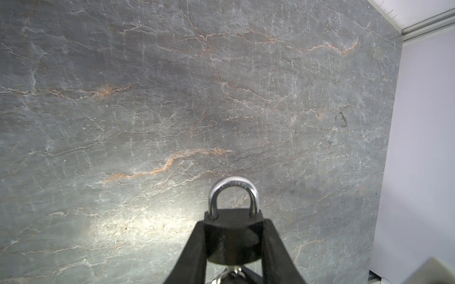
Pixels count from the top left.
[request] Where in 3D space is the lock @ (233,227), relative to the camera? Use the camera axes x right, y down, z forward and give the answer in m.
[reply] [0.001, 0.041, 0.080]
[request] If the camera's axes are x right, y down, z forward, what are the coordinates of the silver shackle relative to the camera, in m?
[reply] [0.000, 0.019, 0.079]
